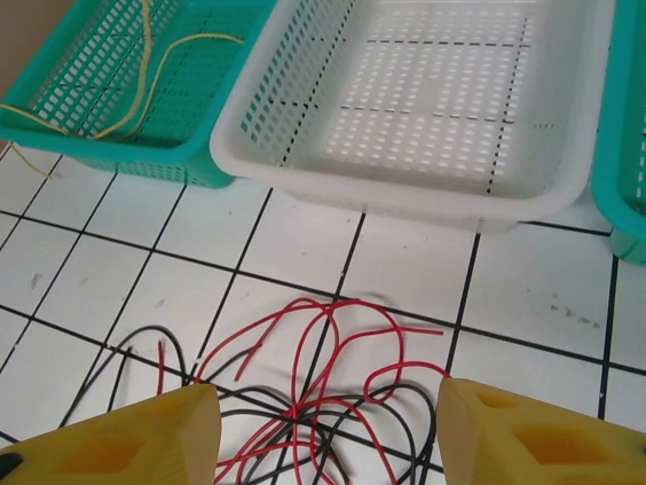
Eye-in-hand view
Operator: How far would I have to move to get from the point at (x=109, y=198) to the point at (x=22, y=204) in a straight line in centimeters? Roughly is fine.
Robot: About 13 centimeters.
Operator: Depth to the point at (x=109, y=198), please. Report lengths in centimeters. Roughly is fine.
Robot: About 50 centimeters.
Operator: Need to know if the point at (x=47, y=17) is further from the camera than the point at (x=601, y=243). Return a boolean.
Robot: True
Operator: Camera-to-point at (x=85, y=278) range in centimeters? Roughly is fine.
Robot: About 46 centimeters.
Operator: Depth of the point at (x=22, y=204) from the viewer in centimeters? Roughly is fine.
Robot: About 53 centimeters.
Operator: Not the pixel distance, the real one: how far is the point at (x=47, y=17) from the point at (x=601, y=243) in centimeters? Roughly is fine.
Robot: About 79 centimeters.
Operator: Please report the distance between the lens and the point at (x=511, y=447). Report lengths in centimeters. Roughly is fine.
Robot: About 6 centimeters.
